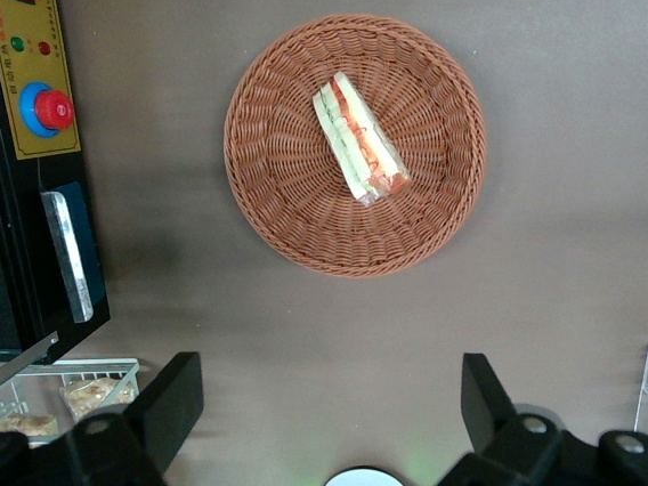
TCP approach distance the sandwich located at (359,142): 297 mm
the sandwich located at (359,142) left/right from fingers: 6 mm right
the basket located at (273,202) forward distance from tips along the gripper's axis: 390 mm
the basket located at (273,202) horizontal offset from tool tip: 103 mm left
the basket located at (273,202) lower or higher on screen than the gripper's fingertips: higher
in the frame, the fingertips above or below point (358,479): above
